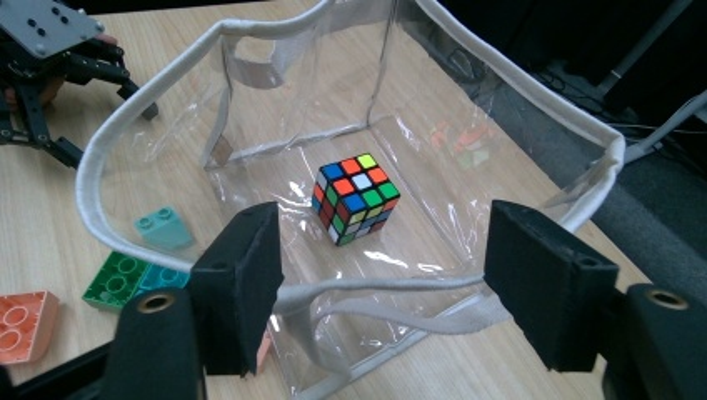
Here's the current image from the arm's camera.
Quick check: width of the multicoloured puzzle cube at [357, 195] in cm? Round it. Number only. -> 7
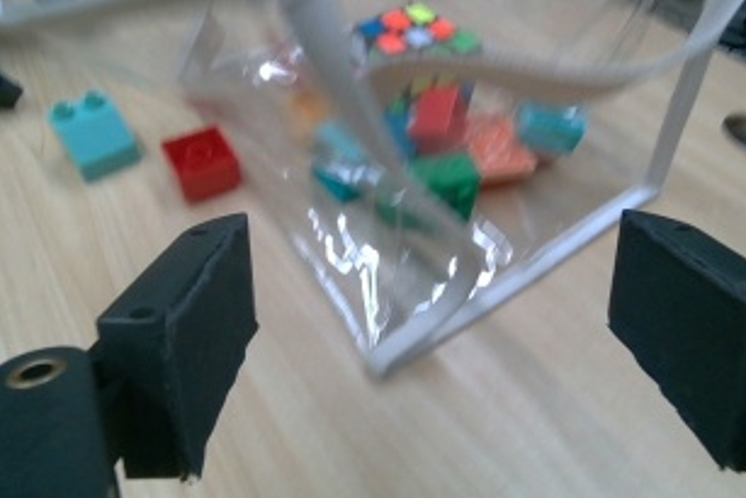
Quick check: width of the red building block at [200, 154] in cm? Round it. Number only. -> 3
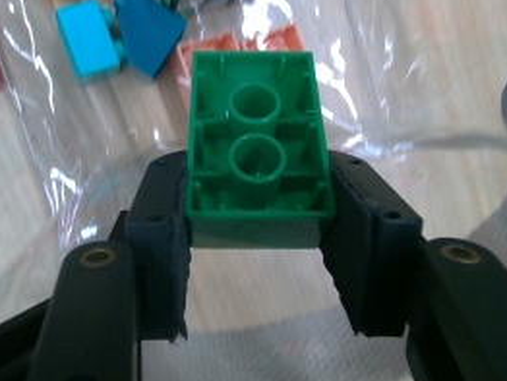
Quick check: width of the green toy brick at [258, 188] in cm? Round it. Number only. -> 3
